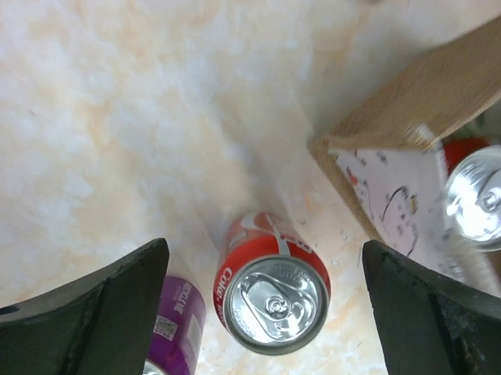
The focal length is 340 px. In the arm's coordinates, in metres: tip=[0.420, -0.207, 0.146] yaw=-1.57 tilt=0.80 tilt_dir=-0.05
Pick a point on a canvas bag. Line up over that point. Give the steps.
Canvas bag: at (449, 86)
Where the gripper would land: (263, 237)
Error right in the image: about 0.088 m
Error up in the image: about 0.075 m
Image right, in the arm's axes = (cos(yaw), sin(yaw)) = (cos(-1.57), sin(-1.57)) = (0.001, -1.000)
Image up, in the arm's axes = (-sin(yaw), cos(yaw)) = (1.000, 0.001)
Move = error right * image right + error up * image up = 0.088 * (0.001, -1.000) + 0.075 * (1.000, 0.001) = (0.075, -0.088) m
New position = tip + move = (0.420, -0.207) + (0.075, -0.088) = (0.495, -0.295) m
Distance to move = sqrt(0.075^2 + (-0.088)^2) = 0.116 m
Lined up to begin with (within 0.02 m)? 0.116 >= 0.02, so no
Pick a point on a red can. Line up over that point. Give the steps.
Red can: at (271, 284)
Where the gripper would land: (263, 237)
Error right in the image: about 0.003 m
Error up in the image: about -0.022 m
Image right, in the arm's axes = (cos(yaw), sin(yaw)) = (cos(-1.57), sin(-1.57)) = (0.001, -1.000)
Image up, in the arm's axes = (-sin(yaw), cos(yaw)) = (1.000, 0.001)
Move = error right * image right + error up * image up = 0.003 * (0.001, -1.000) + (-0.022) * (1.000, 0.001) = (-0.022, -0.003) m
New position = tip + move = (0.420, -0.207) + (-0.022, -0.003) = (0.398, -0.210) m
Distance to move = sqrt((-0.022)^2 + (-0.003)^2) = 0.022 m
Lined up to begin with (within 0.02 m)? 0.022 >= 0.02, so no
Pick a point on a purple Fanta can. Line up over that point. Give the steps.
Purple Fanta can: at (170, 363)
Where the gripper would land: (263, 237)
Error right in the image: about -0.050 m
Error up in the image: about -0.066 m
Image right, in the arm's axes = (cos(yaw), sin(yaw)) = (cos(-1.57), sin(-1.57)) = (0.001, -1.000)
Image up, in the arm's axes = (-sin(yaw), cos(yaw)) = (1.000, 0.001)
Move = error right * image right + error up * image up = -0.050 * (0.001, -1.000) + (-0.066) * (1.000, 0.001) = (-0.066, 0.050) m
New position = tip + move = (0.420, -0.207) + (-0.066, 0.050) = (0.354, -0.157) m
Distance to move = sqrt((-0.066)^2 + 0.050^2) = 0.083 m
Lined up to begin with (within 0.02 m)? 0.083 >= 0.02, so no
